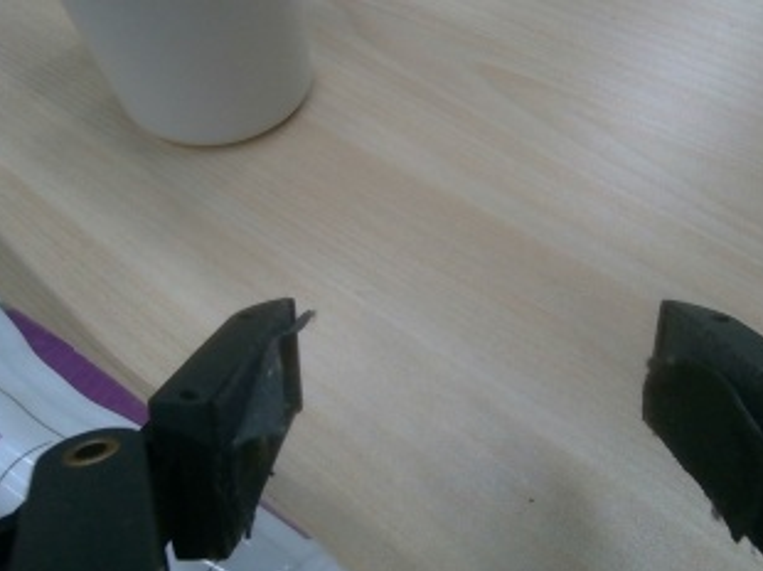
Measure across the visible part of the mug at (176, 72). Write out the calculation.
Real size ~ 6.7 cm
Edge pixels: (104, 72), (311, 72)
Apparent size = 311 - 104 = 207 px
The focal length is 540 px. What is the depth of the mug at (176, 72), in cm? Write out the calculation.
Depth = focal length * real size / apparent size = 540 * 6.7 / 207 = 17.5 cm
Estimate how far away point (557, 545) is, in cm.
12.4
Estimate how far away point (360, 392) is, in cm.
14.3
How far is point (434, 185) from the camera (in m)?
0.18
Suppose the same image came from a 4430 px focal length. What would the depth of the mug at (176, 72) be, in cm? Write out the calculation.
Depth = focal length * real size / apparent size = 4430 * 6.7 / 207 = 143.4 cm
